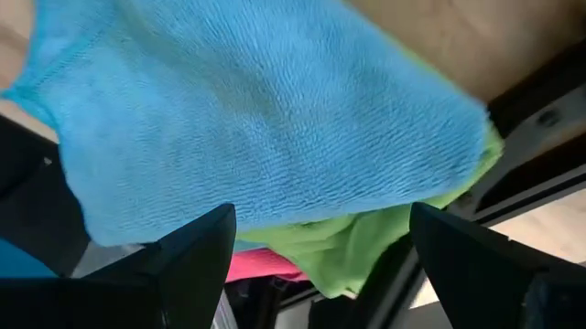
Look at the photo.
distance camera the spot at (146,175)
Use inches. Number only.
6.2
Depth estimate for the spot at (341,133), please. Use inches. Number only.
5.0
Tell me the depth offset from the spot at (141,281) to the spot at (87,49). Use inches. Number only.
3.8
Measure the spot at (341,133) to the spot at (343,160), straight line. Use inches. Number only.
0.5
What depth would a depth sensor at the camera report for the spot at (343,160)? Use inches. Number only.
5.0
Report the depth value at the spot at (224,234). Use inches. Number only.
3.6
the camera and the spot at (180,229) less than 8 inches apart?
yes
The spot at (180,229) to the spot at (87,49), how far? Use inches. Number only.
5.1
